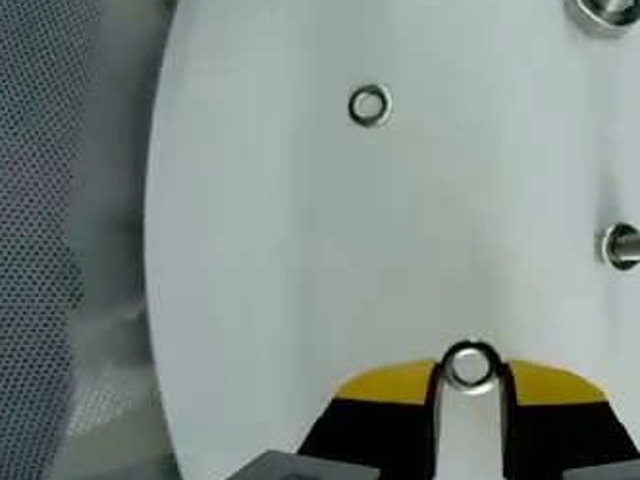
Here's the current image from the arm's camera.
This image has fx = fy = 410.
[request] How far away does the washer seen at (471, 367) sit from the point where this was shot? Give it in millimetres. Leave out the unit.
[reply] 126
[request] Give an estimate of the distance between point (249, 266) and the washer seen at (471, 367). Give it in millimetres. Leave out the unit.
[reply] 104
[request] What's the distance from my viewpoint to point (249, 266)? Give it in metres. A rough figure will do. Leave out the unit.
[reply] 0.18
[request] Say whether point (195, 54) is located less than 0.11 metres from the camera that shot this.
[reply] No.
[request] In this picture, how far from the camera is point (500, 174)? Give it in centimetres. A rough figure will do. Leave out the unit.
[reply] 15
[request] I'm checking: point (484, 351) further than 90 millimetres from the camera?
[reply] Yes.
